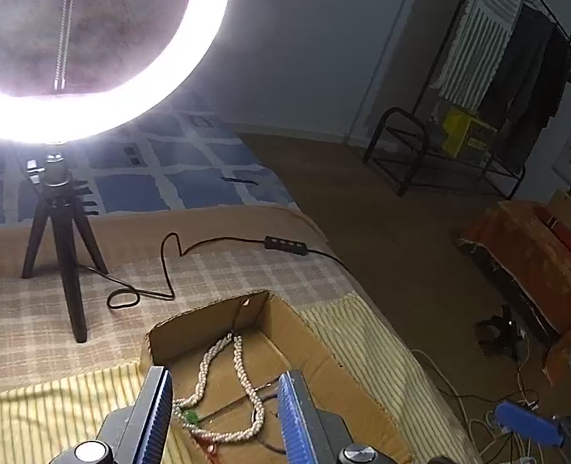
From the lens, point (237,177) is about 0.806 metres away.
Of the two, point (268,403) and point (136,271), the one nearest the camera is point (268,403).
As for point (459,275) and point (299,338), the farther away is point (459,275).
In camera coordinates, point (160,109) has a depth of 1.011 metres.
